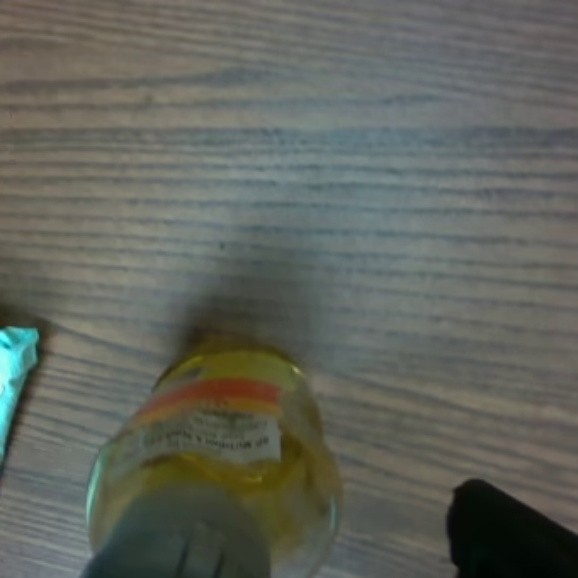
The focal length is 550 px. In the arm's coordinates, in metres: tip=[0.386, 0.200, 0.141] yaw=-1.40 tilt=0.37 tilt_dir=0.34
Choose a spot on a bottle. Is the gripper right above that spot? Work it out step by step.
Bottle: at (215, 485)
Where the gripper would land: (215, 506)
Offset right in the image ≈ -0.001 m
Offset up in the image ≈ 0.001 m
Image right, in the arm's axes = (cos(yaw), sin(yaw)) = (cos(-1.40), sin(-1.40)) = (0.170, -0.985)
Image up, in the arm's axes = (-sin(yaw), cos(yaw)) = (0.985, 0.170)
Move = offset right × image right + offset up × image up = -0.001 × (0.170, -0.985) + 0.001 × (0.985, 0.170) = (0.001, 0.001) m
New position = tip + move = (0.386, 0.200) + (0.001, 0.001) = (0.387, 0.201) m
Length of the move = √(0.001² + 0.001²) = 0.001 m
Lined up (within 0.02 m)? 0.001 < 0.02, so yes
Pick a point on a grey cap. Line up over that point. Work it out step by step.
Grey cap: at (181, 560)
Where the gripper would land: (215, 506)
Offset right in the image ≈ -0.003 m
Offset up in the image ≈ -0.001 m
Image right, in the arm's axes = (cos(yaw), sin(yaw)) = (cos(-1.40), sin(-1.40)) = (0.170, -0.985)
Image up, in the arm's axes = (-sin(yaw), cos(yaw)) = (0.985, 0.170)
Move = offset right × image right + offset up × image up = -0.003 × (0.170, -0.985) + (-0.001) × (0.985, 0.170) = (-0.001, 0.003) m
New position = tip + move = (0.386, 0.200) + (-0.001, 0.003) = (0.385, 0.203) m
Length of the move = √((-0.001)² + 0.003²) = 0.003 m
Lined up already (within 0.02 m)? 0.003 < 0.02, so yes
